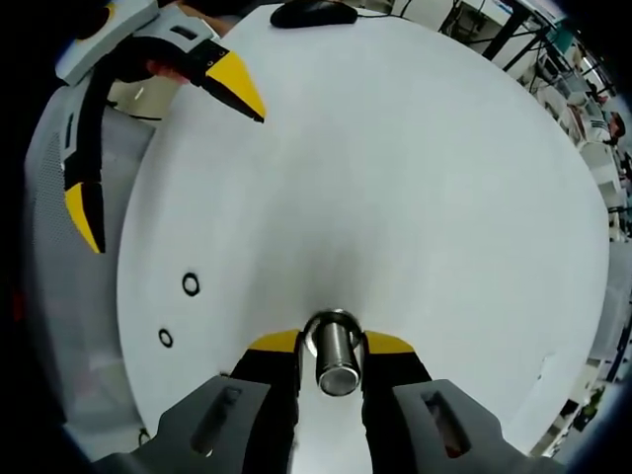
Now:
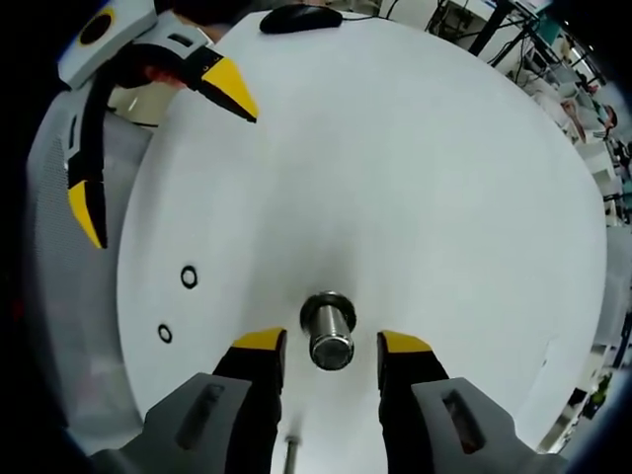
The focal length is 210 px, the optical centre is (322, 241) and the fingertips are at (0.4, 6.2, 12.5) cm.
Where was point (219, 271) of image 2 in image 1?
[222, 278]
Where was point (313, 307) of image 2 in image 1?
[319, 322]
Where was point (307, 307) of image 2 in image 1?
[313, 321]
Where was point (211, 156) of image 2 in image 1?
[215, 156]
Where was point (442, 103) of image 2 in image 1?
[454, 106]
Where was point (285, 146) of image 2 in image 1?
[293, 147]
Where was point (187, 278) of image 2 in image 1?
[189, 285]
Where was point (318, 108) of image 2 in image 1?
[328, 106]
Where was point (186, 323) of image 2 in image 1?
[187, 329]
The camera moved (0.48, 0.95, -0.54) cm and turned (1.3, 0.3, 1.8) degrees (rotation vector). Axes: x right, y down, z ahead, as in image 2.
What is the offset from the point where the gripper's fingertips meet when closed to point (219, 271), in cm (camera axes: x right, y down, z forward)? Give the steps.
In image 1: (222, 278)
Lens distortion: too large to triangulate
Depth by eye ≈ 15.1 cm
Right of the camera ≈ -8.2 cm
Down from the camera ≈ 2.3 cm
From the fingertips = (right, down, depth) - fingertips = (-8.2, 2.3, 15.1) - (0.4, 6.2, 12.5) = (-8.6, -3.9, 2.6) cm
Between the fingers? no
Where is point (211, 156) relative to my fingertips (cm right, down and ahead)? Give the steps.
In image 1: (215, 156)
Lens distortion: too large to triangulate
Depth by eye ≈ 15.9 cm
Right of the camera ≈ -10.0 cm
Down from the camera ≈ -7.7 cm
From the fingertips = (right, down, depth) - fingertips = (-10.0, -7.7, 15.9) - (0.4, 6.2, 12.5) = (-10.4, -13.9, 3.4) cm
Between the fingers? no
